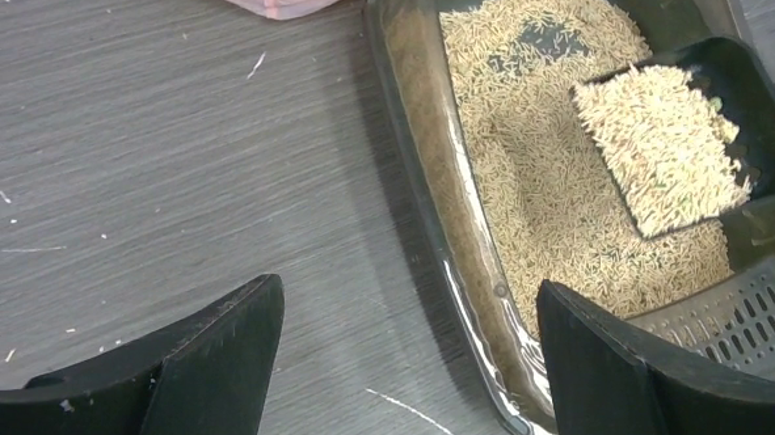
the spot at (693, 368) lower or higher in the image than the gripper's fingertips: lower
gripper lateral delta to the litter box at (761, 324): right 8.6 inches
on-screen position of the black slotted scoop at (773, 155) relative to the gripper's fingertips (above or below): above
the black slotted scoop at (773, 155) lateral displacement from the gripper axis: right 7.8 inches
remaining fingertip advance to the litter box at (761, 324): 3.0 inches
